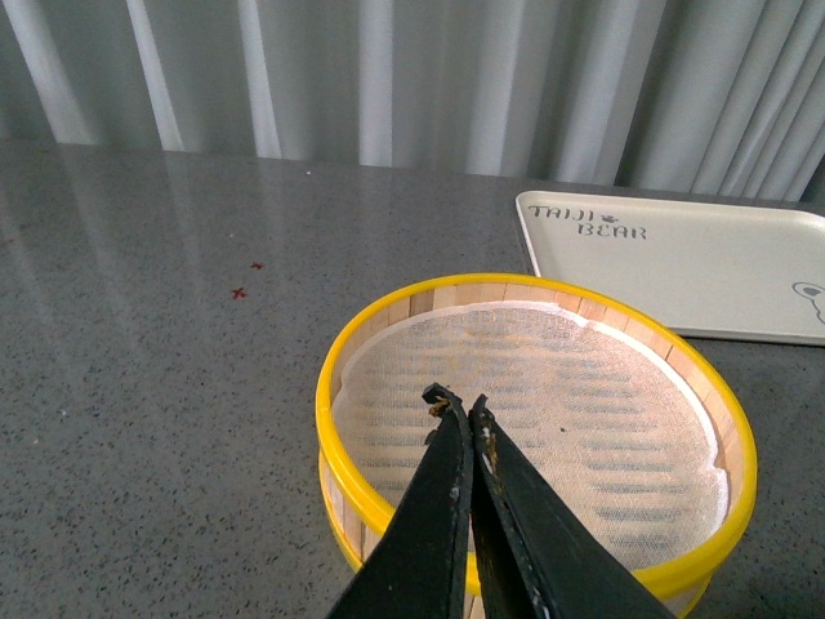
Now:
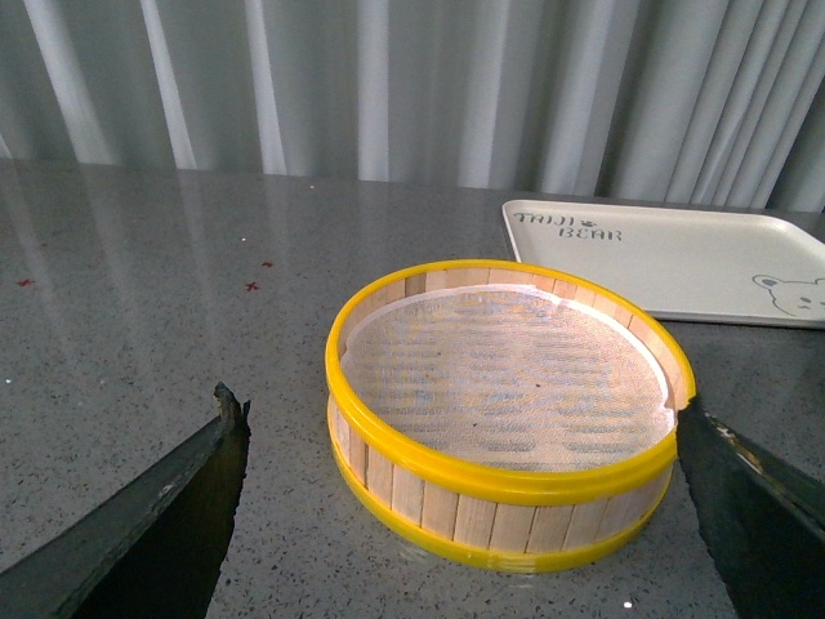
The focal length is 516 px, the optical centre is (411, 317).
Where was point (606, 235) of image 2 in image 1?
[629, 232]
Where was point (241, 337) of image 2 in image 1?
[224, 356]
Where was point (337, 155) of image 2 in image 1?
[336, 138]
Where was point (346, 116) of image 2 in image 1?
[346, 95]
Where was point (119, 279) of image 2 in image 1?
[91, 283]
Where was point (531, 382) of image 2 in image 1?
[554, 424]
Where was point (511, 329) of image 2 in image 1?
[529, 354]
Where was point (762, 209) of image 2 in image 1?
[797, 202]
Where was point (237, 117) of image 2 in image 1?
[228, 95]
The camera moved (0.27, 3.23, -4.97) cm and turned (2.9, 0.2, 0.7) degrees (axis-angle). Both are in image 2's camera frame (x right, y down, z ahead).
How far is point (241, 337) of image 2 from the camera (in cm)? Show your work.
Match in image 1: (224, 356)
Lens distortion: small
Corrected for the turn = (224, 356) rotated by (-2.9, -0.2, -0.7) degrees = (222, 385)
Parallax in y = 385 − 337 = 48 px
Pixels from centre = 385 − 317 = 68 px
Depth = (focal length × move down − pixels from centre × move ahead) / parallax = (516 × 3.23 − 68 × (-4.97)) / 48 = (1666.68 − (-337.96)) / 48 = 2004.64 / 48 = 41.8 cm
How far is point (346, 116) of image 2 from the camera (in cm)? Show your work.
Match in image 1: (346, 95)
Lens distortion: small
Corrected for the turn = (346, 95) rotated by (-2.9, -0.2, -0.7) degrees = (343, 126)
Parallax in y = 126 − 116 = 10 px
Pixels from centre = 126 − 317 = -191 px
Depth = (focal length × move down − pixels from centre × move ahead) / parallax = (516 × 3.23 − (-191) × (-4.97)) / 10 = (1666.68 − 949.27) / 10 = 717.41 / 10 = 71.7 cm
